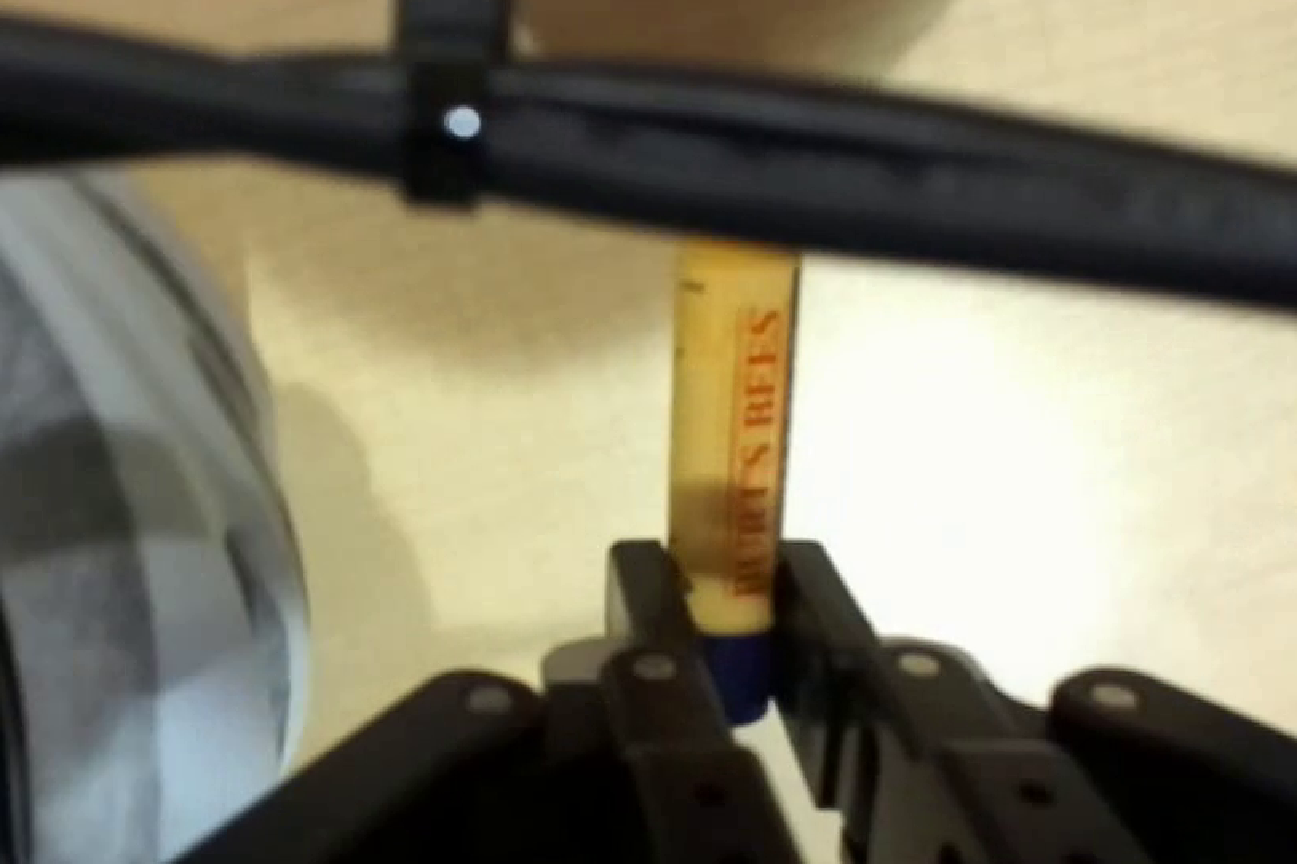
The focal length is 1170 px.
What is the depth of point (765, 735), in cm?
28.0
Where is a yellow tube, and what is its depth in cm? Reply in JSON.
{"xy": [732, 400], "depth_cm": 15.1}
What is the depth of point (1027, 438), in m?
0.248
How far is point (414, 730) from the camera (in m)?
0.115
